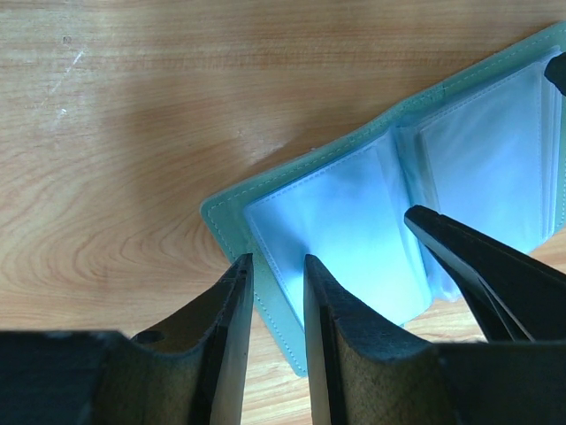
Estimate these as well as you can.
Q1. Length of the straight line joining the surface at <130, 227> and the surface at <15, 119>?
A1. Just about 0.047 meters.

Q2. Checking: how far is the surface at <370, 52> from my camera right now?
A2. Estimated at 0.132 meters.

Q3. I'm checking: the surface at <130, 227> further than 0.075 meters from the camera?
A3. yes

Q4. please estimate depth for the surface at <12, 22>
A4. That's 0.100 meters.

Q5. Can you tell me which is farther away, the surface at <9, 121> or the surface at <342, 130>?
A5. Probably the surface at <342, 130>.

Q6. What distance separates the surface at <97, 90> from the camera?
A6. Roughly 0.113 meters from the viewpoint.

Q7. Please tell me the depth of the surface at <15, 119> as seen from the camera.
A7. The camera is 0.110 meters from the surface at <15, 119>.

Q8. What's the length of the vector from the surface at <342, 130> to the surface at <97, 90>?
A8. Roughly 0.082 meters.

